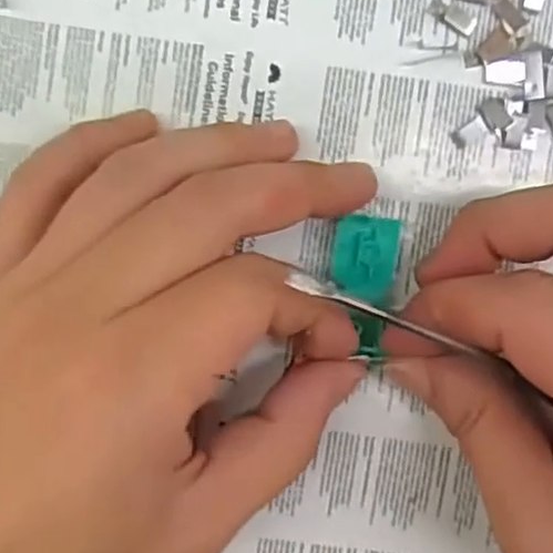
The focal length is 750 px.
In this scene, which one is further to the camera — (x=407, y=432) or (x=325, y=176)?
(x=407, y=432)

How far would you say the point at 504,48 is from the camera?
215 mm

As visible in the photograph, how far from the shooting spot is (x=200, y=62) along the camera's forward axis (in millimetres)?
213

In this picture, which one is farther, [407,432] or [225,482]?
[407,432]

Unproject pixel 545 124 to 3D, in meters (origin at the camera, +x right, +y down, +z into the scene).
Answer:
(0.078, -0.044, 0.219)

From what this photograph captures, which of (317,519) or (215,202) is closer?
(215,202)

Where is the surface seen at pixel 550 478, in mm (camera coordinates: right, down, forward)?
(67, 49, 188)

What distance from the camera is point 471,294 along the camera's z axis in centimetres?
18.7

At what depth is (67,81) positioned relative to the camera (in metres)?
0.21

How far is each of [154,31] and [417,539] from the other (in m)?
0.17

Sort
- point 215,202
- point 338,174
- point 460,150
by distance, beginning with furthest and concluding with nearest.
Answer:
point 460,150, point 338,174, point 215,202

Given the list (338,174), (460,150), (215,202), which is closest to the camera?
(215,202)

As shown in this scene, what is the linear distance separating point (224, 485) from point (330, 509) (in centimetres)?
5.4

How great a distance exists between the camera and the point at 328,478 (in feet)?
0.74

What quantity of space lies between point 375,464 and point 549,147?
0.11 metres

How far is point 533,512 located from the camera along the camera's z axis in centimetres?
18.7

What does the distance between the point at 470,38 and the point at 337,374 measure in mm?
103

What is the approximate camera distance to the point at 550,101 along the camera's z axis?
0.717ft

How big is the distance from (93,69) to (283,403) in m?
0.11

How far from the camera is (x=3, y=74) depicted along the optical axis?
8.24 inches

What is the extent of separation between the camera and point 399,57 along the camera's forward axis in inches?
8.49

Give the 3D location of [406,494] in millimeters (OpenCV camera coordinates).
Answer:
(39, 65, 229)

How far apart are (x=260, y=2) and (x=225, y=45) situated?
0.02m
